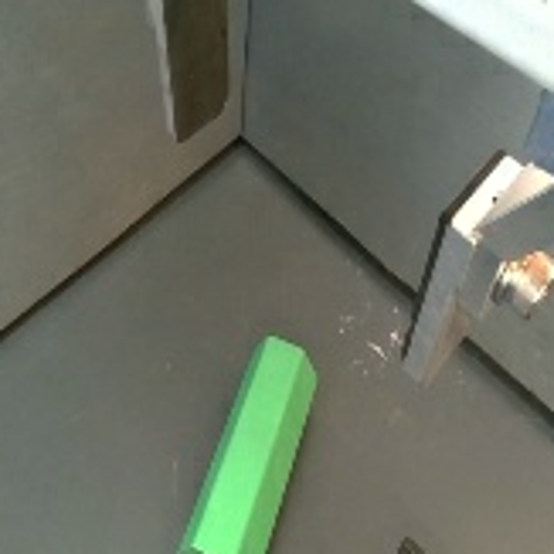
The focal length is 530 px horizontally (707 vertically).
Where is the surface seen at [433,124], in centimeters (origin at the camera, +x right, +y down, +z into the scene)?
(10.3, -7.6, 36.0)

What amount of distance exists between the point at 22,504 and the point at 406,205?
0.276 metres

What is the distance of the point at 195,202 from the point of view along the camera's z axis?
0.410 m

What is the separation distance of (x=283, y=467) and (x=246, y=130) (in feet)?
0.754

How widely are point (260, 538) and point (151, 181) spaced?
0.219m

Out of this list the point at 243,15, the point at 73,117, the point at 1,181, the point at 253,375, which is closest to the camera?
the point at 253,375

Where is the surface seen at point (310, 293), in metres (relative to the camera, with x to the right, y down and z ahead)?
(0.023, 0.009, 0.368)

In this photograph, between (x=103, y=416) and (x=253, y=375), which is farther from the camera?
(x=103, y=416)

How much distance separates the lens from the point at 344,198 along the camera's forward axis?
0.389 m

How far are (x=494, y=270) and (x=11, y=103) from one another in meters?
0.328

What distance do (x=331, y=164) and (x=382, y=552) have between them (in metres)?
0.208

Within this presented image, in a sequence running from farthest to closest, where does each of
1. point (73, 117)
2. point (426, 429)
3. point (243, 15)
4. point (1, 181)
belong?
point (243, 15), point (73, 117), point (1, 181), point (426, 429)

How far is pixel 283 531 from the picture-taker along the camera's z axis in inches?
11.22

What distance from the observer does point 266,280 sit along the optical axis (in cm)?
37.4

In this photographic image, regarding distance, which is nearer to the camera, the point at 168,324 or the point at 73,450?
the point at 73,450

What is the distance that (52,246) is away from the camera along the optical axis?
14.00 inches

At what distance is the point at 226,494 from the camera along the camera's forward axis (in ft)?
0.842

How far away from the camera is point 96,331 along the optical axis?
34.9 centimetres

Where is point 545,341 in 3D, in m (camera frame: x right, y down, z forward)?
(0.160, 0.029, 0.318)

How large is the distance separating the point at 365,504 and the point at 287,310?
0.365 ft

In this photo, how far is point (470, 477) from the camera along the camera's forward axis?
303 millimetres

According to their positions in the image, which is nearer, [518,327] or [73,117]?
[518,327]

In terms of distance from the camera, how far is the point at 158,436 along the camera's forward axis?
311 mm
